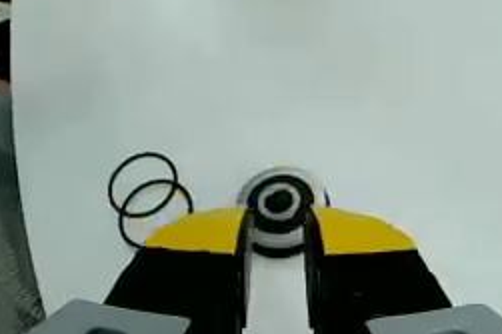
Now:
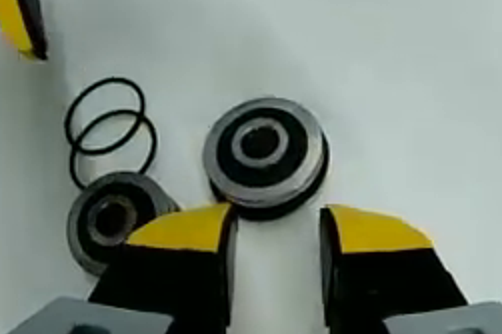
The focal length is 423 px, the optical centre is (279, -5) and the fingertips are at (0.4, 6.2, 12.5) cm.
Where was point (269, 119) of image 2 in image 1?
[285, 183]
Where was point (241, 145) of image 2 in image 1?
[264, 203]
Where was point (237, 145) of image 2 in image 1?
[261, 203]
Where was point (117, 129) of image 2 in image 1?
[155, 195]
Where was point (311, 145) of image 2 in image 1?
[316, 200]
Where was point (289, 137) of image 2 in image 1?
[300, 197]
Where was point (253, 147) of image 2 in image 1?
[273, 204]
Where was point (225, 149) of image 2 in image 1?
[252, 206]
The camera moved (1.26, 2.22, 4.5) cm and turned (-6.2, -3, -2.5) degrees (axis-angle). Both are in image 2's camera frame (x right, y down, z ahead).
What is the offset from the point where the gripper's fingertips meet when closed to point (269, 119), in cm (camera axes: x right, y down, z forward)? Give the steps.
In image 1: (285, 183)
Lens distortion: large, but it has little effect on this depth
With the camera's turn undone = (285, 183) rotated by (6.2, 3, 2.5) degrees = (300, 131)
Disparity in x = 300 − 269 = 31 px
Pixels from centre = 300 − 279 = 21 px
Depth = (focal length × move right − pixels from centre × move ahead) ÷ disparity = (423 × 1.26 − 21 × 4.5) ÷ 31 = (532.98 − 94.5) ÷ 31 = 438.48 ÷ 31 = 14.1 cm
Right of the camera = (x − centre x) × depth ÷ focal length = (269 − 279) × 14.1 ÷ 423 = -0.3 cm
Down from the camera = (y − centre y) × depth ÷ focal length = (119 − (-5)) × 14.1 ÷ 423 = 4.1 cm
Offset = (right, down, depth) − fingertips = (-0.3, 4.1, 14.1) − (0.4, 6.2, 12.5) = (-0.7, -2.1, 1.6) cm
Is that point where the fingertips would close? no
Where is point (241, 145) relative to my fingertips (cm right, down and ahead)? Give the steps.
In image 1: (264, 203)
Lens distortion: large, but it has little effect on this depth
With the camera's turn undone = (264, 203) rotated by (6.2, 3, 2.5) degrees = (279, 148)
Disparity in x = 279 − 241 = 38 px
Pixels from centre = 279 − 279 = 0 px
Depth = (focal length × move right − pixels from centre × move ahead) ÷ disparity = (423 × 1.26 − 0 × 4.5) ÷ 38 = (532.98 − 0) ÷ 38 = 532.98 ÷ 38 = 14.0 cm
Right of the camera ≈ -1.3 cm
Down from the camera ≈ 5.2 cm
Offset = (right, down, depth) − fingertips = (-1.3, 5.2, 14.0) − (0.4, 6.2, 12.5) = (-1.7, -1.0, 1.5) cm
Is that point where the fingertips would close? maybe
